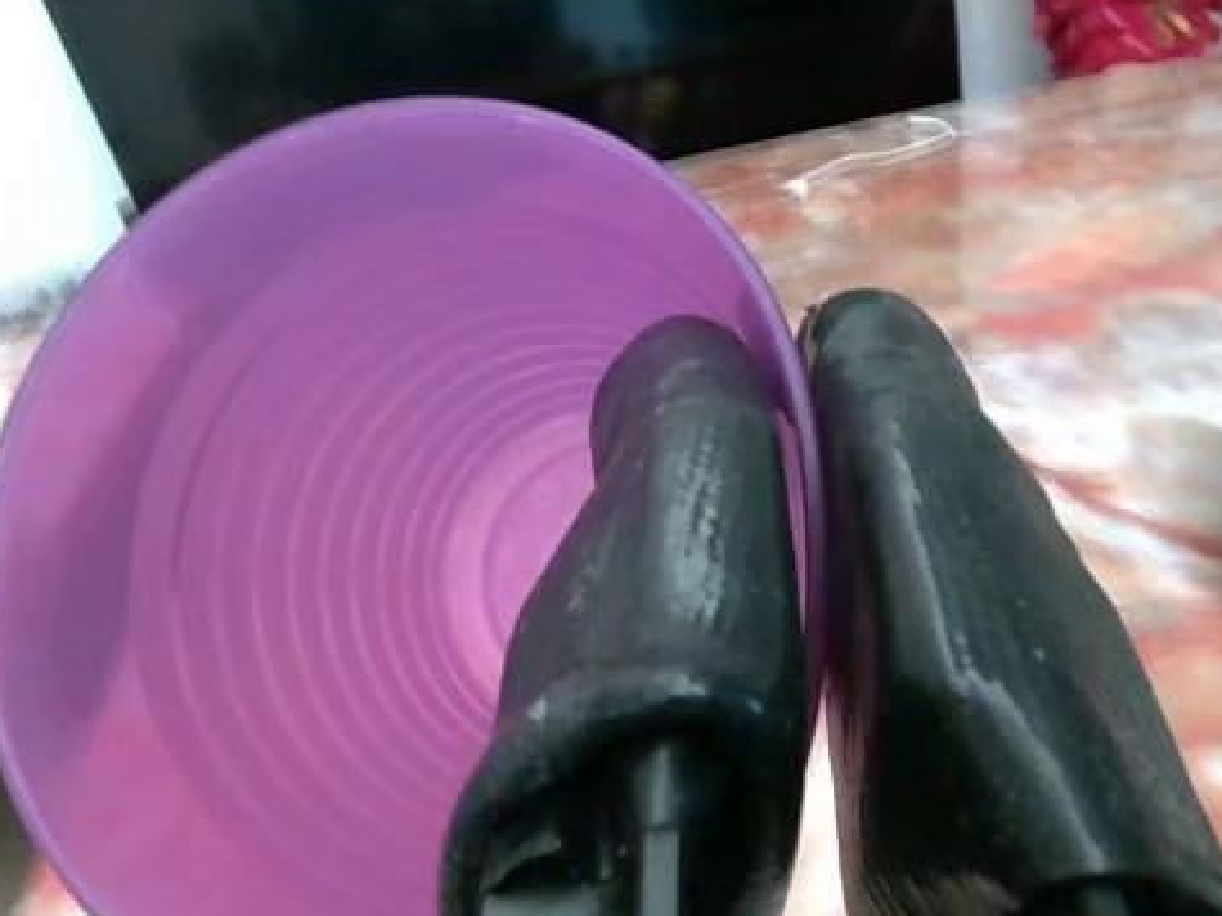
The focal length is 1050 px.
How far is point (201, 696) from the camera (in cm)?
11.6
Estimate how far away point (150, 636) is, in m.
0.116
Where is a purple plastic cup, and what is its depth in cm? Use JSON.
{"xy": [291, 469], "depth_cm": 13.1}
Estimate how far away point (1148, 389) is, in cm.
43.1
